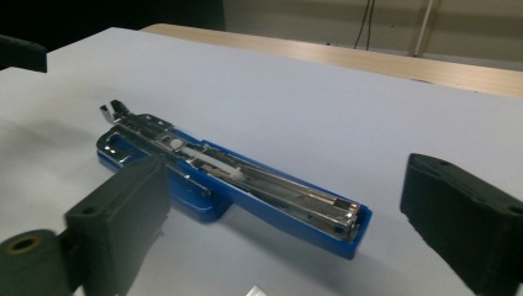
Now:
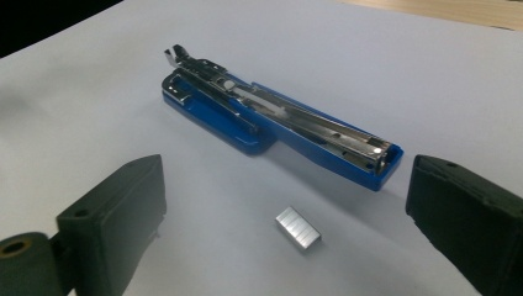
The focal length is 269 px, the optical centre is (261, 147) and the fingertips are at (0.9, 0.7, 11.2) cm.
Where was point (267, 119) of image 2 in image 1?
[222, 182]
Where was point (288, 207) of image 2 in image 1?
[253, 287]
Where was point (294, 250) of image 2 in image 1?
out of view
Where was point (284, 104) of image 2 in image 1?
[239, 163]
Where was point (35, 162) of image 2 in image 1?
out of view
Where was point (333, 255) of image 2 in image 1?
out of view
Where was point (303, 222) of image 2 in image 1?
out of view
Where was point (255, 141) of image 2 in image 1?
[209, 206]
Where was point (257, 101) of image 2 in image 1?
[209, 162]
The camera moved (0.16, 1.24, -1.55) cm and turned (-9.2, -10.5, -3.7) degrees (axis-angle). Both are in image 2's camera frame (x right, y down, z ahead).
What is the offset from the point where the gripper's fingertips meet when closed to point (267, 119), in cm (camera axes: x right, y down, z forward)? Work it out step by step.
Same point in image 1: (222, 182)
Lens distortion: small
Without the rotation = (222, 182) rotated by (9.2, 10.5, 3.7) degrees = (271, 137)
Parallax in y = 137 - 119 = 18 px
Pixels from centre = 137 - 147 = -10 px
Depth = (focal length * move down - pixels from centre * move ahead) / parallax = (269 * 1.24 - (-10) * (-1.55)) / 18 = (333.56 - 15.5) / 18 = 318.06 / 18 = 17.7 cm
Right of the camera = (x - centre x) * depth / focal length = (267 - 261) * 17.7 / 269 = 0.4 cm
Down from the camera = (y - centre y) * depth / focal length = (119 - 147) * 17.7 / 269 = -1.8 cm
From the fingertips = (right, down, depth) - fingertips = (0.4, -1.8, 17.7) - (0.9, 0.7, 11.2) = (-0.5, -2.5, 6.5) cm
Between the fingers? no
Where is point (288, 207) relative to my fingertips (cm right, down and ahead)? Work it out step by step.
Same point in image 1: (253, 287)
Lens distortion: small
Without the rotation = (253, 287) rotated by (9.2, 10.5, 3.7) degrees = (294, 238)
Parallax in y = 238 - 207 = 31 px
Pixels from centre = 238 - 147 = 91 px
Depth = (focal length * move down - pixels from centre * move ahead) / parallax = (269 * 1.24 - 91 * (-1.55)) / 31 = (333.56 - (-141.05)) / 31 = 474.61 / 31 = 15.3 cm
Right of the camera = (x - centre x) * depth / focal length = (288 - 261) * 15.3 / 269 = 1.5 cm
Down from the camera = (y - centre y) * depth / focal length = (207 - 147) * 15.3 / 269 = 3.4 cm
From the fingertips = (right, down, depth) - fingertips = (1.5, 3.4, 15.3) - (0.9, 0.7, 11.2) = (0.6, 2.7, 4.1) cm
Between the fingers? no
